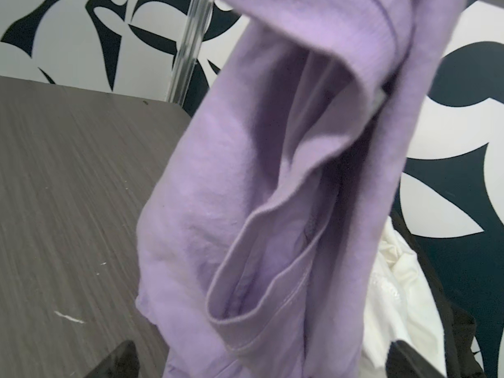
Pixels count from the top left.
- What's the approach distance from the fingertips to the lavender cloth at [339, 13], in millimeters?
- About 13 mm.
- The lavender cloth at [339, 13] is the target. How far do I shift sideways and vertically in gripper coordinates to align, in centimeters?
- Move the gripper 1.8 cm to the right and 9.3 cm up.
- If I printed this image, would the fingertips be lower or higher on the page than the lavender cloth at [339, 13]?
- The fingertips are lower in the image.
